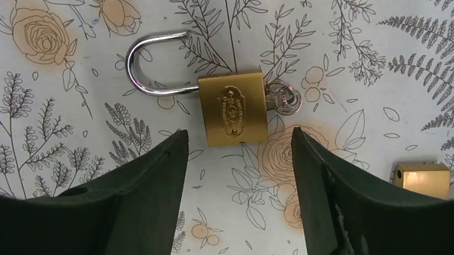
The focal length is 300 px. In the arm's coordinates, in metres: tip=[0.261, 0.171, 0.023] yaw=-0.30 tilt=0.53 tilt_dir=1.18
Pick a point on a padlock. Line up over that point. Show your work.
Padlock: pixel (236, 99)
Spot straight below the gripper: (240, 136)
Offset right in the image ≈ -0.002 m
Offset up in the image ≈ 0.019 m
Image right, in the arm's axes = (cos(yaw), sin(yaw)) = (cos(-0.30), sin(-0.30)) = (0.955, -0.296)
Image up, in the arm's axes = (-sin(yaw), cos(yaw)) = (0.296, 0.955)
Move = offset right × image right + offset up × image up = -0.002 × (0.955, -0.296) + 0.019 × (0.296, 0.955) = (0.004, 0.019) m
New position = tip + move = (0.261, 0.171) + (0.004, 0.019) = (0.265, 0.190) m
Length of the move = √(0.004² + 0.019²) = 0.019 m
Lined up to begin with (within 0.02 m)? 0.019 < 0.02, so yes
